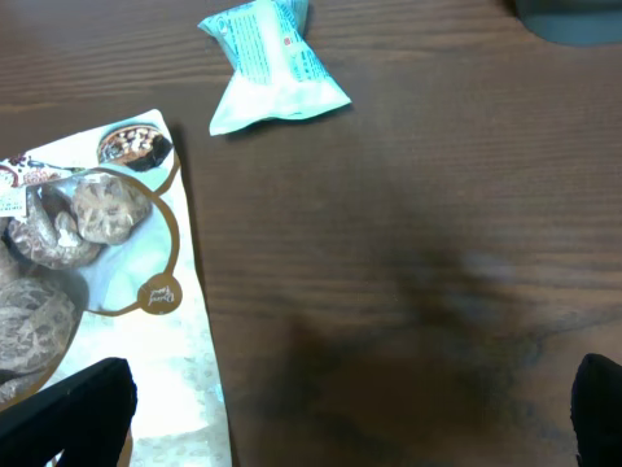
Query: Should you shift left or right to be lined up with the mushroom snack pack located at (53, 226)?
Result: left
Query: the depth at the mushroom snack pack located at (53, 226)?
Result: 22 cm
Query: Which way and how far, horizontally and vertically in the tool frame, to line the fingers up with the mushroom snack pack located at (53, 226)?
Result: 15 cm left; 2 cm down
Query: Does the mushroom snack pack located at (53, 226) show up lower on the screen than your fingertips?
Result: no
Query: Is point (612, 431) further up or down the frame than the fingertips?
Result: down
